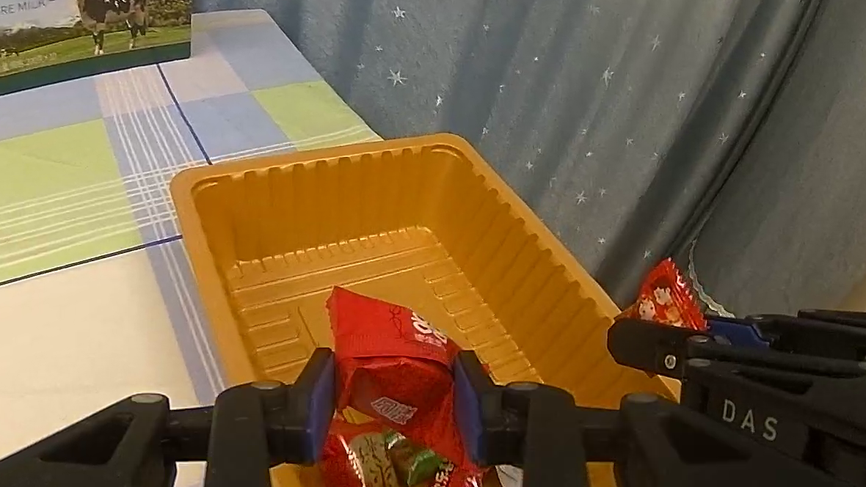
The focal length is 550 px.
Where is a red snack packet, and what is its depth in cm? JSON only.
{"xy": [393, 359], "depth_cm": 14.4}
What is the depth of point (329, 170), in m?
0.360
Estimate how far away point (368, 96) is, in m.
0.887
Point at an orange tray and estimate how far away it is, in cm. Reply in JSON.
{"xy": [413, 223], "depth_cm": 41.6}
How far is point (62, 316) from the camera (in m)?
0.292
